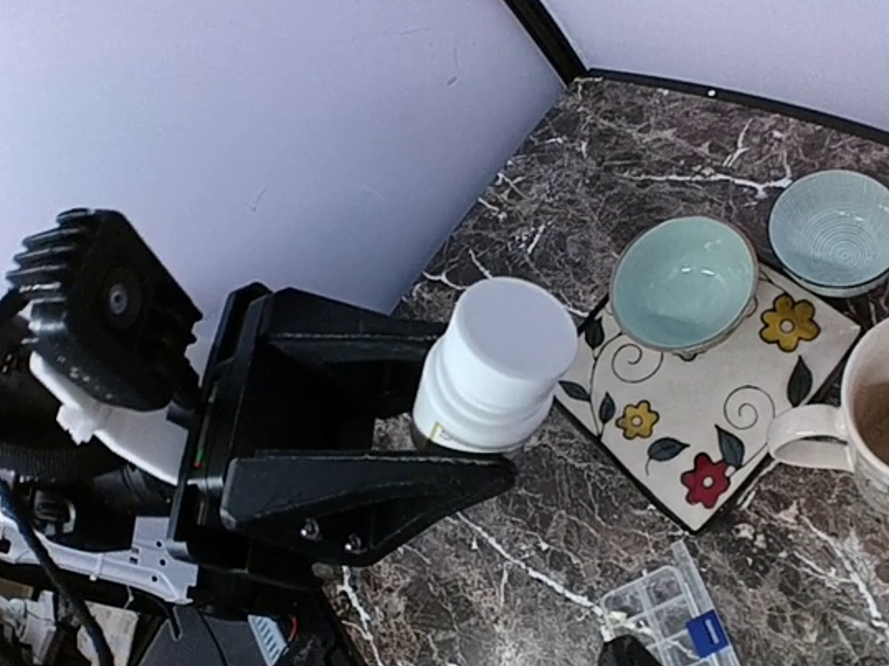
[request] A vertical partition drawn in the image halfway between the floral square tile at (683,422) and the white bottle at (506,347) splits the picture in two. Which part holds the white bottle at (506,347): left or right?
[reply] Left
[request] If this shot were displayed unmirrored, unlike a selfie preview, is the floral square tile at (683,422) on the left or right of the white bottle at (506,347)?
[reply] Right
[request] Suppose you stand behind the camera facing the same way. Which shoulder, right or left, is the teal bowl at (686,276) closer to?
[reply] Right
